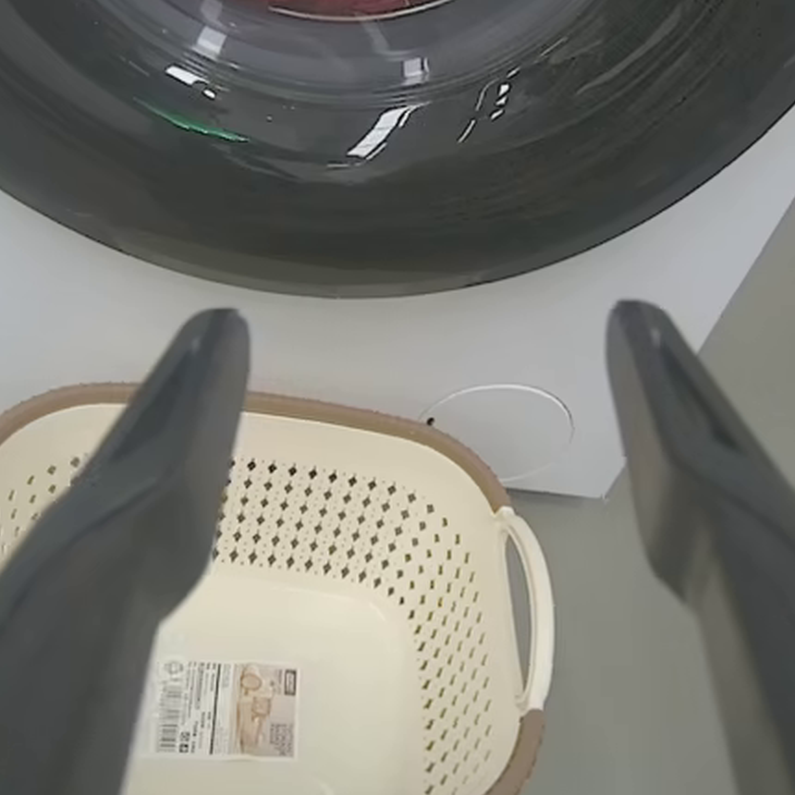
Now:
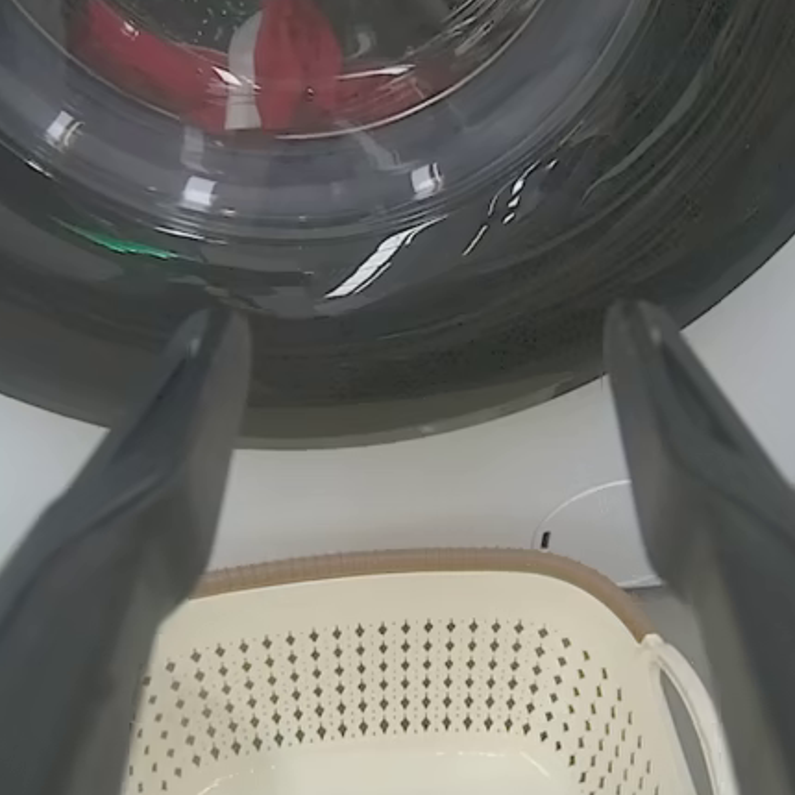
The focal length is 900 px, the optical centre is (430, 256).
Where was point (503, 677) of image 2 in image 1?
[368, 533]
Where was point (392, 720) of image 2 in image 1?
[262, 553]
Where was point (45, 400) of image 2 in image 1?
[20, 191]
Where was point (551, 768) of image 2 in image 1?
[390, 616]
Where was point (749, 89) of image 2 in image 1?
[691, 52]
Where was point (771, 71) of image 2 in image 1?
[713, 41]
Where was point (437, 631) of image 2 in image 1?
[319, 479]
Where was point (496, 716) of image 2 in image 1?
[353, 566]
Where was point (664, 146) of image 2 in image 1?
[611, 86]
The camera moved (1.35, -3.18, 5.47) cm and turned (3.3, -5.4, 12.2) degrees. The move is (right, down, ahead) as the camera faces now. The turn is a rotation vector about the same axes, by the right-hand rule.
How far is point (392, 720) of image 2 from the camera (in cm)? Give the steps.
Match in image 1: (262, 553)
Lens distortion: small
Without the rotation = (262, 553) rotated by (-3.3, 5.4, -12.2) degrees = (418, 628)
Shift in y = 628 - 720 = -92 px
Pixels from centre = 628 - 256 = 372 px
Depth = (focal length · move down - pixels from centre · move ahead) / shift = (900 · (-3.18) - 372 · 5.47) / (-92) = (-2862 - 2034.84) / (-92) = -4896.84 / (-92) = 53.2 cm
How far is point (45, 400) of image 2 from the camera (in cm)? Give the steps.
Match in image 1: (20, 191)
Lens distortion: small
Without the rotation = (20, 191) rotated by (-3.3, 5.4, -12.2) degrees = (119, 320)
Shift in y = 320 - 400 = -80 px
Pixels from centre = 320 - 256 = 64 px
Depth = (focal length · move down - pixels from centre · move ahead) / shift = (900 · (-3.18) - 64 · 5.47) / (-80) = (-2862 - 350.08) / (-80) = -3212.08 / (-80) = 40.2 cm
